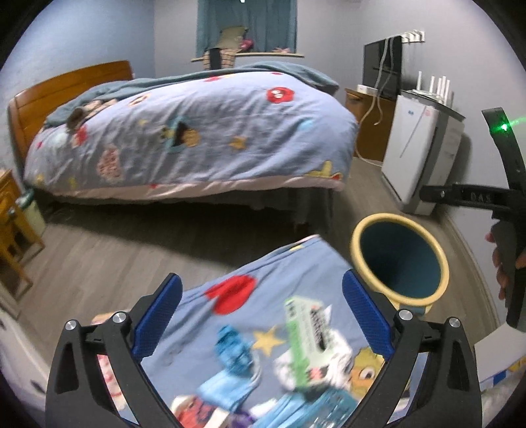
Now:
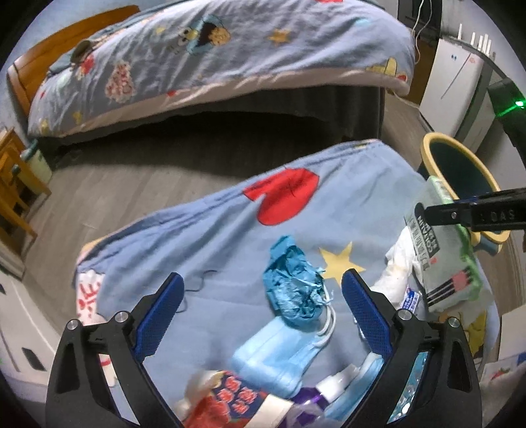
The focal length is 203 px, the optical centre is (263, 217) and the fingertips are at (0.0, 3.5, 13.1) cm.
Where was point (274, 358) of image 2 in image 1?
[220, 390]
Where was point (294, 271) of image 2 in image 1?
[231, 345]
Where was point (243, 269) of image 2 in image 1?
[205, 341]
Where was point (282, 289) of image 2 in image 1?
[224, 354]
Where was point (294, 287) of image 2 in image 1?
[230, 353]
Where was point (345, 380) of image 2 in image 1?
[267, 408]
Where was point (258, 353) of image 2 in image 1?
[212, 387]
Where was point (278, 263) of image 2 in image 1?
[223, 340]
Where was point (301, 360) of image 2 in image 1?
[239, 393]
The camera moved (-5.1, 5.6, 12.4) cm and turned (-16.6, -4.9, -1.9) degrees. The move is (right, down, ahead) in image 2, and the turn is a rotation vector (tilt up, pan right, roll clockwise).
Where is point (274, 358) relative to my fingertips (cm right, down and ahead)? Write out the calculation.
Match in image 1: (220, 390)
Lens distortion: too large to triangulate
Depth by eye ~ 12.1 cm
Right of the camera ~ 0.8 cm
Down from the camera ~ 10.2 cm
From the fingertips = (right, down, depth) - fingertips = (0.8, 10.2, 12.1) - (0.0, 3.5, 13.1) = (0.8, 6.7, -1.0) cm
Between the fingers? no
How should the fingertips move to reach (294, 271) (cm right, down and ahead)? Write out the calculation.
Match in image 1: (231, 345)
Lens distortion: too large to triangulate
Depth by eye ~ 15.4 cm
Right of the camera ~ 2.5 cm
Down from the camera ~ 4.3 cm
From the fingertips = (right, down, depth) - fingertips = (2.5, 4.3, 15.4) - (0.0, 3.5, 13.1) = (2.5, 0.8, 2.3) cm
Between the fingers? no
